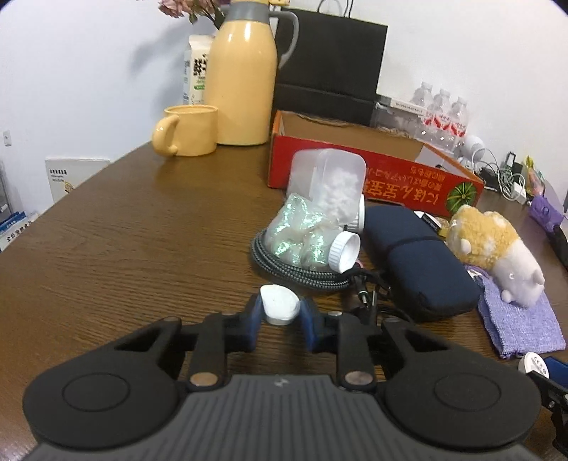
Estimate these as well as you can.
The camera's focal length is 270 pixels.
**Find the distance between the spot at column 152, row 165 and the camera. (Unit: cm) Roughly is fine. Reply in plain English.**
It's roughly 37 centimeters from the lens.

**Give the depth of the spot at column 249, row 338 relative to the camera. (Unit: cm) Roughly is fine. Reply in plain English.**
It's about 10 centimeters away.

**The spot at column 265, row 125 is how far from the camera? (Unit: cm) Roughly is fine. Reply in plain English.**
Roughly 49 centimeters.

**Quick one: depth of the spot at column 252, row 395? (Unit: cm) Roughly is fine. Reply in plain English.**
The spot at column 252, row 395 sits about 6 centimeters away.

**What depth would a depth sensor at the camera report for the spot at column 238, row 267? (Unit: cm) Roughly is fine. Reply in plain English.**
I'd estimate 21 centimeters.

